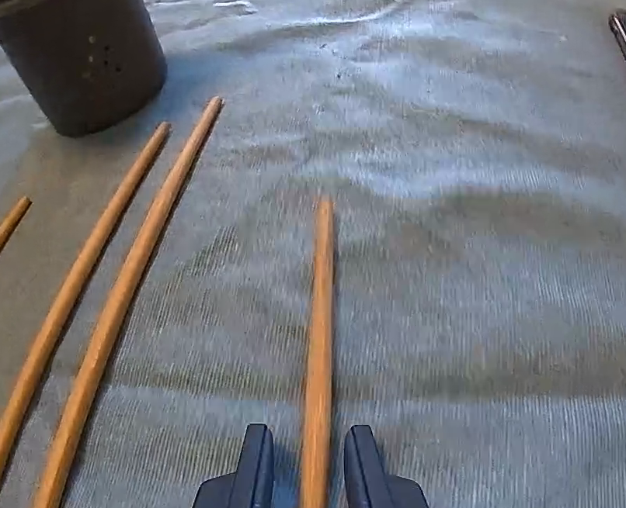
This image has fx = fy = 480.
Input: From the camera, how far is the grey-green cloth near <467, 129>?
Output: 0.189 m
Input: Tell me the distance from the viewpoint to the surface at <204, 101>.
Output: 0.227 m
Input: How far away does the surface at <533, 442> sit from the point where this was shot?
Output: 0.115 m
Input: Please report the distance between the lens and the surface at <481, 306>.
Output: 0.142 m
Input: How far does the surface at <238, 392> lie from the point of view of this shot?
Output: 0.137 m
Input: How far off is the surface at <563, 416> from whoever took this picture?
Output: 0.118 m
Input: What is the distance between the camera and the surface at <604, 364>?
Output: 0.124 m
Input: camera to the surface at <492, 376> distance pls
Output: 0.129 m
